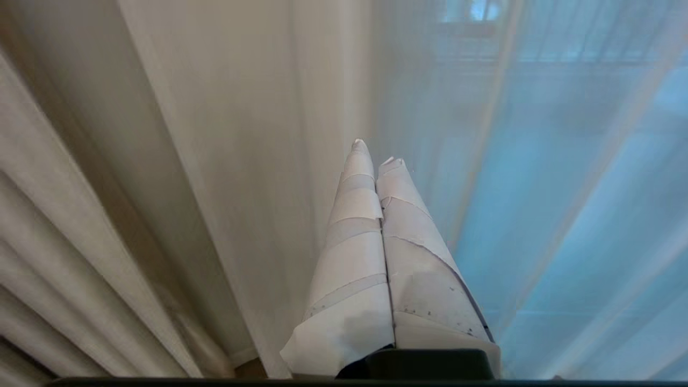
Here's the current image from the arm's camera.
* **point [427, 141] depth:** 20.2 in
